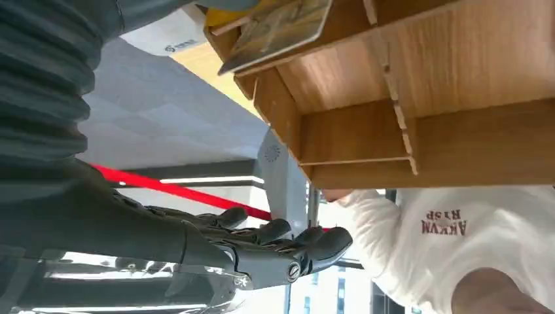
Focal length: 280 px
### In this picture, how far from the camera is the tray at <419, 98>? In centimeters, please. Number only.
23.3

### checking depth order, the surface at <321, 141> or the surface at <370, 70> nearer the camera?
surface at <370, 70>

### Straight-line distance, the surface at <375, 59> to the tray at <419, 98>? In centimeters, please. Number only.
5.1

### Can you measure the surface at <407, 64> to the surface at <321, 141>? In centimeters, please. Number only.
9.6

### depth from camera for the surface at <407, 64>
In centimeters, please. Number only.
21.2

